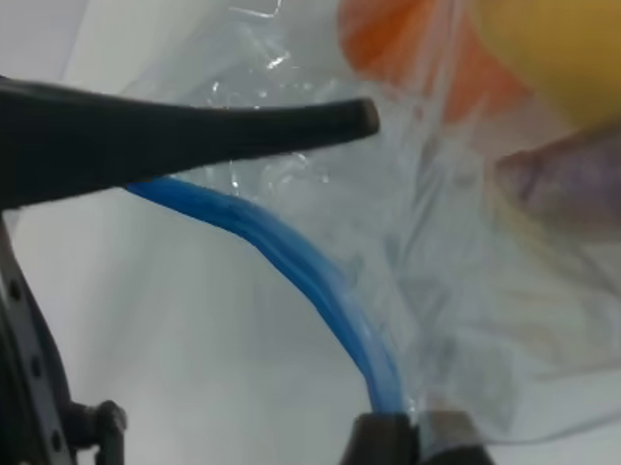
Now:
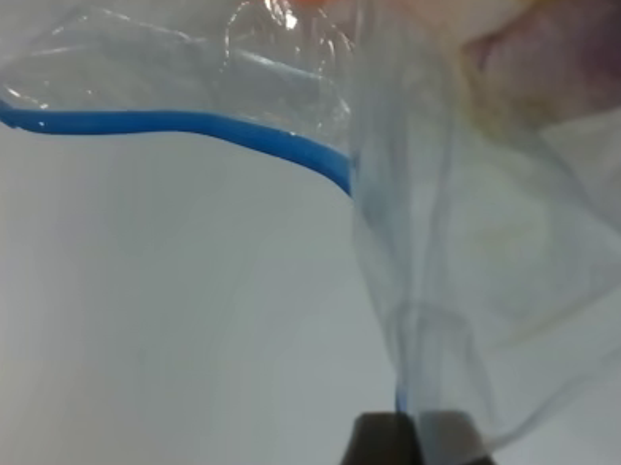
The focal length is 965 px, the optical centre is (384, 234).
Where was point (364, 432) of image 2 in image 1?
on the gripper
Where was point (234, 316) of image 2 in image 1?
out of view
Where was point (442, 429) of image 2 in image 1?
on the gripper
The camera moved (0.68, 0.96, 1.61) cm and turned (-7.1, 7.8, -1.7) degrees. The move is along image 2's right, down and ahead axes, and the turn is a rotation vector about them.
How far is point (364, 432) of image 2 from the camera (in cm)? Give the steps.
In image 1: it moves with the camera, so can't triangulate
Depth by eye ≈ 10.9 cm
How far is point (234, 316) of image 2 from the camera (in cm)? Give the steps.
In image 1: out of view, so can't triangulate
Depth by eye ≈ 27.9 cm
